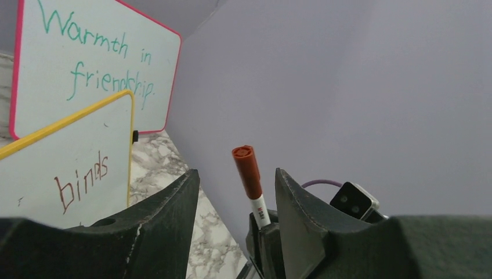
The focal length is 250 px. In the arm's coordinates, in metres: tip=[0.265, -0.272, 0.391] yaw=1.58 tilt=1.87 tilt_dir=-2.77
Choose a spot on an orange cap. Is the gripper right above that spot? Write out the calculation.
Orange cap: pixel (243, 153)
Spot straight below the gripper: (236, 174)
Offset right in the image: about -0.007 m, ignoring height (the point only appears right of the landing spot because of the viewpoint)
Offset up in the image: about -0.001 m
Image right, in the arm's axes = (cos(yaw), sin(yaw)) = (cos(1.58), sin(1.58)) = (-0.009, 1.000)
Image up, in the arm's axes = (-sin(yaw), cos(yaw)) = (-1.000, -0.009)
Move = offset right * image right + offset up * image up = -0.007 * (-0.009, 1.000) + (-0.001) * (-1.000, -0.009) = (0.001, -0.007) m
Target = tip + move = (0.265, -0.272) + (0.001, -0.007) = (0.266, -0.279) m
Distance to move = sqrt(0.001^2 + (-0.007)^2) = 0.007 m
Lined up (within 0.02 m)? 0.007 < 0.02, so yes
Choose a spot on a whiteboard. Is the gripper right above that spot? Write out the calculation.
Whiteboard: pixel (65, 164)
Spot straight below the gripper: (236, 174)
Offset right in the image: about -0.082 m
Offset up in the image: about 0.093 m
Image right, in the arm's axes = (cos(yaw), sin(yaw)) = (cos(1.58), sin(1.58)) = (-0.009, 1.000)
Image up, in the arm's axes = (-sin(yaw), cos(yaw)) = (-1.000, -0.009)
Move = offset right * image right + offset up * image up = -0.082 * (-0.009, 1.000) + 0.093 * (-1.000, -0.009) = (-0.092, -0.083) m
Target = tip + move = (0.265, -0.272) + (-0.092, -0.083) = (0.173, -0.355) m
Distance to move = sqrt((-0.092)^2 + (-0.083)^2) = 0.124 m
Lined up (within 0.02 m)? 0.124 >= 0.02, so no
